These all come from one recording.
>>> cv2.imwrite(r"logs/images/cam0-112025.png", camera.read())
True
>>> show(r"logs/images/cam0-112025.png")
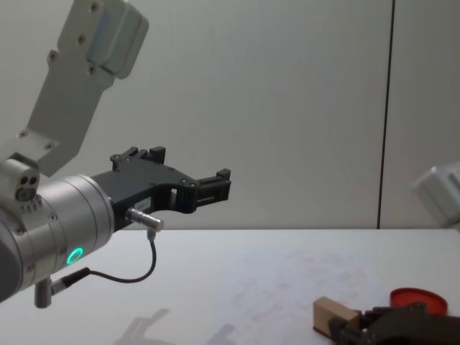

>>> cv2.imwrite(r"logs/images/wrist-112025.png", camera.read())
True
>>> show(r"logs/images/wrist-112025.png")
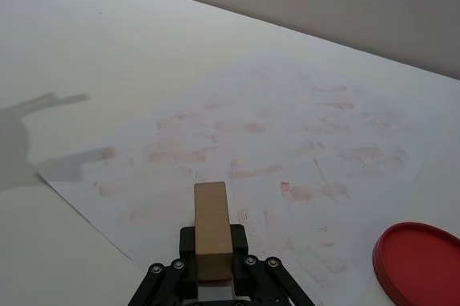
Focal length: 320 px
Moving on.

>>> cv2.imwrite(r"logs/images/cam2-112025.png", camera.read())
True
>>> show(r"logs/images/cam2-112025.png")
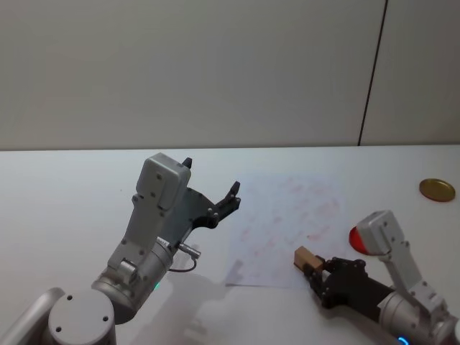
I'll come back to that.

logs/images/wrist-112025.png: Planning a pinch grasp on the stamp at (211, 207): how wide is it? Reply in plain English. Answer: Measured across, the stamp at (211, 207) comes to 1.8 cm.
